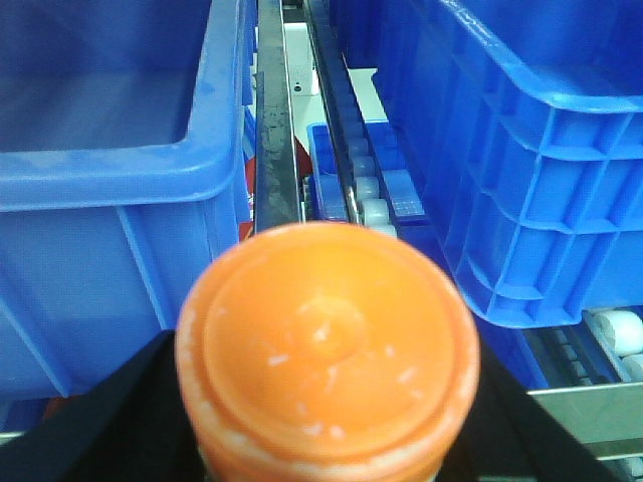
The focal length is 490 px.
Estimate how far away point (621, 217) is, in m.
0.266
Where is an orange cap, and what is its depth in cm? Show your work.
Pixel: (328, 345)
Opposite edges: (176, 351), (478, 351)
Span in the image = 478 - 176 = 302 px
Physical span ≈ 4.8 cm
Distance from the camera = focal length · physical span / span in the image = 490 · 4.8 / 302 = 7.8 cm
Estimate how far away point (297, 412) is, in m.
0.070
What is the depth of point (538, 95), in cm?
22.9
